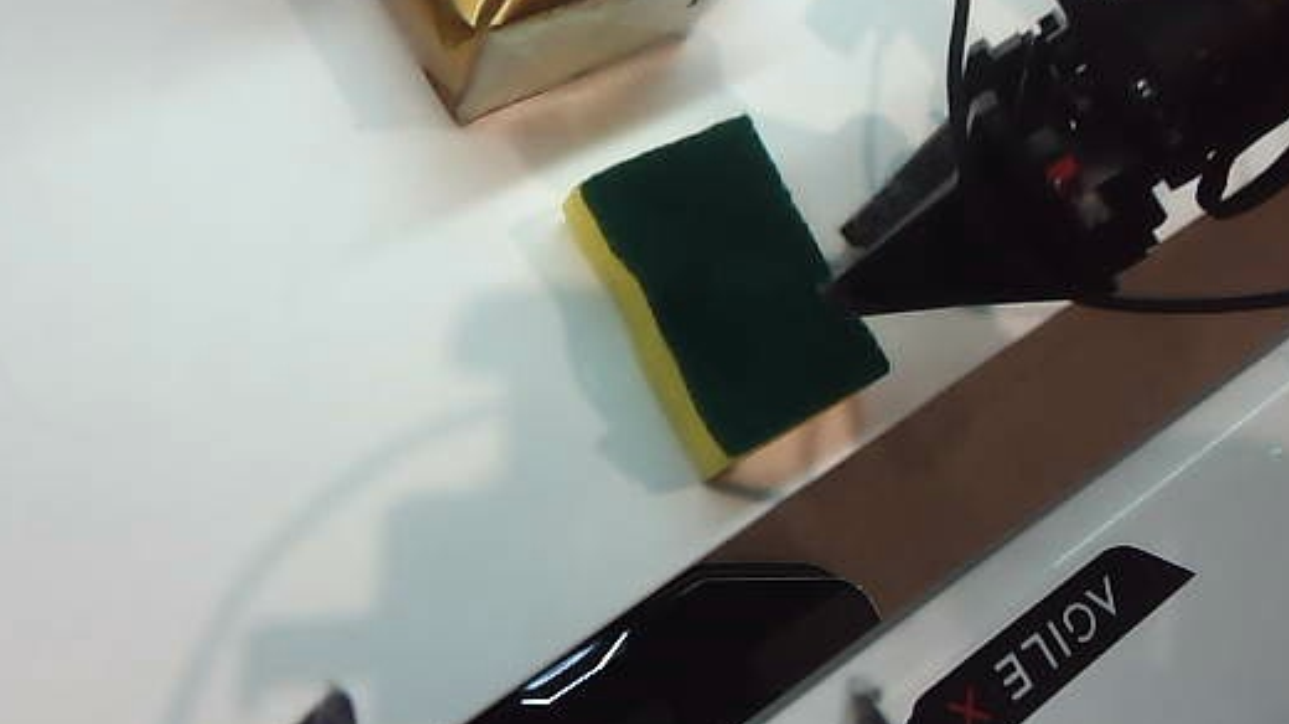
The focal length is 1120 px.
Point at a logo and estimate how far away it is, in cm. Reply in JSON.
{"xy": [1042, 653], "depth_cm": 39.5}
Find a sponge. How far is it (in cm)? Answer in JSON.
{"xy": [695, 234], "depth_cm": 36.9}
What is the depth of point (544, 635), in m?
0.341
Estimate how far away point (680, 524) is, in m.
0.366
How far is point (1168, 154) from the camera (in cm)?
32.1
